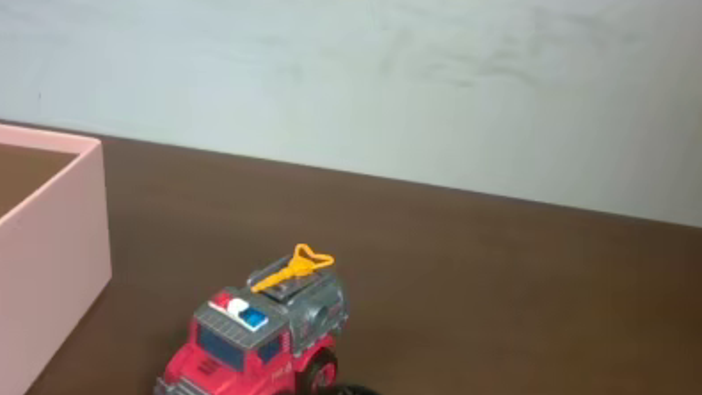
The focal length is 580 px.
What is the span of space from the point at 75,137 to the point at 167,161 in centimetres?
23.4

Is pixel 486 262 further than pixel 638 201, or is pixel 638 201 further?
pixel 638 201

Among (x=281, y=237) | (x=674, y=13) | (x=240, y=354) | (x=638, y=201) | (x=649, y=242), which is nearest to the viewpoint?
(x=240, y=354)

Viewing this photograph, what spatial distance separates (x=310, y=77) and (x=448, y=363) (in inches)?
13.16

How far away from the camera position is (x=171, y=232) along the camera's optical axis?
47.2 centimetres

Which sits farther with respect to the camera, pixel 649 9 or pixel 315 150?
pixel 315 150

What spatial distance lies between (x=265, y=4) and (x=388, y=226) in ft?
0.798

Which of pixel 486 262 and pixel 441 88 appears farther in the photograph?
pixel 441 88

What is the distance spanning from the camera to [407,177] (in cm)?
63.0

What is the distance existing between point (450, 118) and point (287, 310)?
1.203 feet

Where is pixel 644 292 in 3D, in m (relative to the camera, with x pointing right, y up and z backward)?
(0.253, -0.082, -0.487)

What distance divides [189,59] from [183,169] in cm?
11.2

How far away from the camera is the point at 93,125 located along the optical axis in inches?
24.76

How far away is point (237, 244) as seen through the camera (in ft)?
1.539

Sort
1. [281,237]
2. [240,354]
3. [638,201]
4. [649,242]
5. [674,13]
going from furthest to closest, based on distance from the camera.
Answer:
[638,201], [649,242], [674,13], [281,237], [240,354]

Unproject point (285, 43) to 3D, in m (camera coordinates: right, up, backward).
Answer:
(-0.064, 0.150, -0.579)

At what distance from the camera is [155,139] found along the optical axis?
63.1 cm

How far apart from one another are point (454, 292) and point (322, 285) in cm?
16.9

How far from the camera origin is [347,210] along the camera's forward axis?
549mm

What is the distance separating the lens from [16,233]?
0.275 meters

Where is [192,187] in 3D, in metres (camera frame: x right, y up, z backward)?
(-0.149, 0.009, -0.547)

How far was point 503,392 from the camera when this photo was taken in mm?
354

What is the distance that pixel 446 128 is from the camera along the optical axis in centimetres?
60.4
